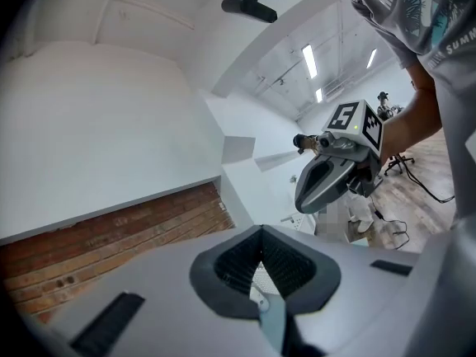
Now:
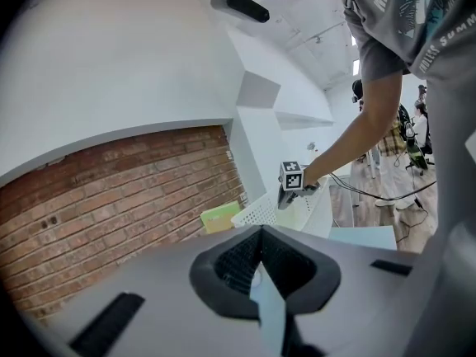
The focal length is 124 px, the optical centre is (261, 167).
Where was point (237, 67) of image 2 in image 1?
[217, 132]
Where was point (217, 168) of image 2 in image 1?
[213, 220]
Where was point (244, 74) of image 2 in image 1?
[224, 139]
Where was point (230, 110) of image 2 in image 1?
[217, 168]
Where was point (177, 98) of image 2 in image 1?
[172, 167]
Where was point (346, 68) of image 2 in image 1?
[310, 97]
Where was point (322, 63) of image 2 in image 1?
[289, 98]
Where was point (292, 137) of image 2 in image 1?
[275, 174]
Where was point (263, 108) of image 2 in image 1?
[244, 159]
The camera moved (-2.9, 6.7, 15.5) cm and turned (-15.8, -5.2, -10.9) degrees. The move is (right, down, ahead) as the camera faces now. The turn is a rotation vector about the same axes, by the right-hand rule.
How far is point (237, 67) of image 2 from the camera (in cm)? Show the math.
In image 1: (217, 132)
Lens distortion: too large to triangulate
Estimated depth ≈ 60.5 cm
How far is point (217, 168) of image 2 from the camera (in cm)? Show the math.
In image 1: (213, 220)
Lens distortion: small
With the camera's turn undone = (213, 220) rotated by (15.8, 5.2, 10.9) degrees = (223, 174)
Shift in x = 223 - 217 = 6 px, too small to triangulate
Estimated depth ≈ 75.4 cm
